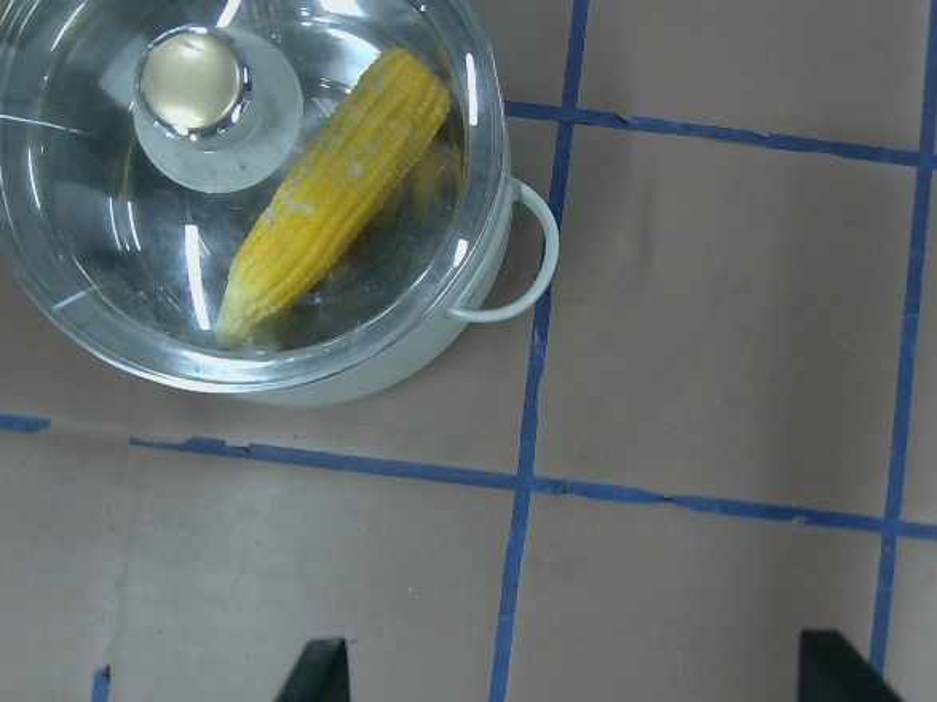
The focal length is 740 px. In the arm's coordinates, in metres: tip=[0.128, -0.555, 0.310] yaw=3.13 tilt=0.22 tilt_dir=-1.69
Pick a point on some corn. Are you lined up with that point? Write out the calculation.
Corn: at (377, 134)
Going straight down, the gripper lands at: (524, 525)
Gap right in the image ~ -0.074 m
Gap up in the image ~ 0.206 m
Image right, in the arm's axes = (cos(yaw), sin(yaw)) = (cos(3.13), sin(3.13)) = (-1.000, 0.012)
Image up, in the arm's axes = (-sin(yaw), cos(yaw)) = (-0.012, -1.000)
Move = gap right * image right + gap up * image up = -0.074 * (-1.000, 0.012) + 0.206 * (-0.012, -1.000) = (0.072, -0.207) m
Target = tip + move = (0.128, -0.555) + (0.072, -0.207) = (0.200, -0.762) m
Distance to move = sqrt(0.072**2 + (-0.207)**2) = 0.219 m
Lined up (within 0.02 m)? 0.219 >= 0.02, so no
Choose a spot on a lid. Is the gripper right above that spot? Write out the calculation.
Lid: at (125, 224)
Going straight down, the gripper lands at: (524, 525)
Gap right in the image ~ -0.214 m
Gap up in the image ~ 0.171 m
Image right, in the arm's axes = (cos(yaw), sin(yaw)) = (cos(3.13), sin(3.13)) = (-1.000, 0.012)
Image up, in the arm's axes = (-sin(yaw), cos(yaw)) = (-0.012, -1.000)
Move = gap right * image right + gap up * image up = -0.214 * (-1.000, 0.012) + 0.171 * (-0.012, -1.000) = (0.212, -0.174) m
Target = tip + move = (0.128, -0.555) + (0.212, -0.174) = (0.340, -0.729) m
Distance to move = sqrt(0.212**2 + (-0.174)**2) = 0.274 m
Lined up (within 0.02 m)? 0.274 >= 0.02, so no
